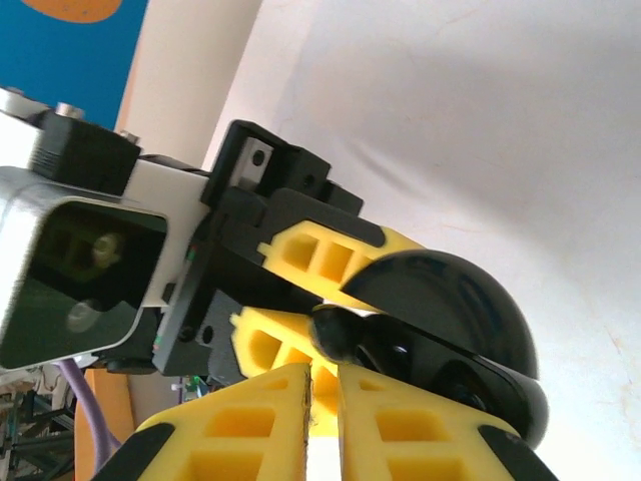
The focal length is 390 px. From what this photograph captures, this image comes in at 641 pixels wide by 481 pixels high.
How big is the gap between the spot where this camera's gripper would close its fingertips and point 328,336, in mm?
11

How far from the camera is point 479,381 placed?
0.081 meters

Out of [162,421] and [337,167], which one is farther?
[337,167]

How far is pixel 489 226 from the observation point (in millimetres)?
242

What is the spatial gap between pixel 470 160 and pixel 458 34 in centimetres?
9.9

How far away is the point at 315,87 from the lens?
1.365 ft

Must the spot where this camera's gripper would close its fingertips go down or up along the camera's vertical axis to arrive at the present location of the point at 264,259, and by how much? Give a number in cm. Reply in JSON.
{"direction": "up", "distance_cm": 2.8}

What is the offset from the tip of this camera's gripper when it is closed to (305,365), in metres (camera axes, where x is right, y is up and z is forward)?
(-0.004, 0.006, -0.006)

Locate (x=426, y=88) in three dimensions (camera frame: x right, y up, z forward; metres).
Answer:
(0.083, 0.114, 0.297)

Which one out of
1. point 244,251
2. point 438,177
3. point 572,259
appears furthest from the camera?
point 438,177

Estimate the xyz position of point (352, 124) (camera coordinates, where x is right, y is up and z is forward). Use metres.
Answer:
(0.032, 0.105, 0.360)

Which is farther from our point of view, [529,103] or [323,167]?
[529,103]

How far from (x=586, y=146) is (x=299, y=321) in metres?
0.184

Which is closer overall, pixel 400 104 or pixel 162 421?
pixel 162 421

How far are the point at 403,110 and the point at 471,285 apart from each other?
0.264 m

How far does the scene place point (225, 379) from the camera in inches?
4.87

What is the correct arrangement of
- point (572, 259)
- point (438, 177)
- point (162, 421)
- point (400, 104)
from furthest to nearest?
1. point (400, 104)
2. point (438, 177)
3. point (572, 259)
4. point (162, 421)

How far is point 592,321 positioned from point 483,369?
15.2cm

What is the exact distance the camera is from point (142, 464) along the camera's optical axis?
0.053 meters

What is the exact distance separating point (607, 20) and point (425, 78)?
117 mm

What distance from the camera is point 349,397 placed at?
0.072 m

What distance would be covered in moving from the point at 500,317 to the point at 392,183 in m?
0.246

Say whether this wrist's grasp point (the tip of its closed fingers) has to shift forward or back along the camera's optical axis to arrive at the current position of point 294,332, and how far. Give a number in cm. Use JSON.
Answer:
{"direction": "forward", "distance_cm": 2.3}

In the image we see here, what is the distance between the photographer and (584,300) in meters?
0.196

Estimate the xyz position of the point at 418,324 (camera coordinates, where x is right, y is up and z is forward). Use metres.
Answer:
(0.021, -0.018, 0.081)

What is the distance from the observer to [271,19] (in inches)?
20.67

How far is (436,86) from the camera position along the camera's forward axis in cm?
29.0
